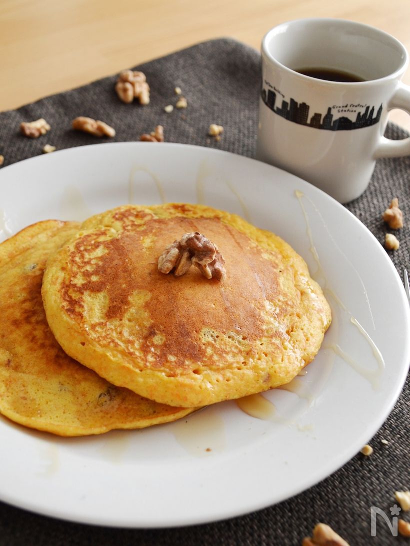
Input: If you measured the longest edge of the top pancake near (185, 308) and of the walnut piece on pancake near (193, 257), which would be greater?
A. the walnut piece on pancake
B. the top pancake
Output: B
Input: Please tell me the depth of the walnut piece on pancake near (193, 257) as seen from the camera.
A. 17.0 centimeters
B. 8.5 centimeters
C. 34.0 centimeters
Output: C
